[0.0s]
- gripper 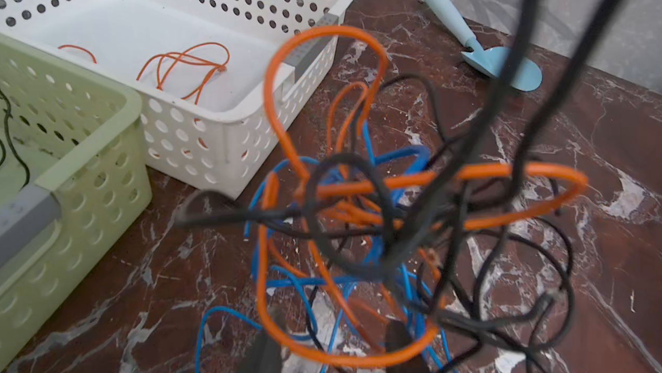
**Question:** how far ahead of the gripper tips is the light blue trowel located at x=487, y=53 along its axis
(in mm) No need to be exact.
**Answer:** 369 mm

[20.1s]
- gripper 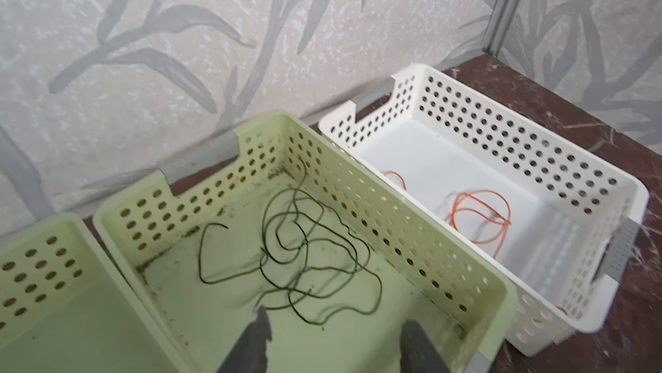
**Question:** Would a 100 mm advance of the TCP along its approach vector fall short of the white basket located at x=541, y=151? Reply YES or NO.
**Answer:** YES

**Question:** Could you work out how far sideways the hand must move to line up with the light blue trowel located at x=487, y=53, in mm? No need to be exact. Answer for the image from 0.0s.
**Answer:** right 188 mm

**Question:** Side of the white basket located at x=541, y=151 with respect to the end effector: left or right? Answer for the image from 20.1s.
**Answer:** right

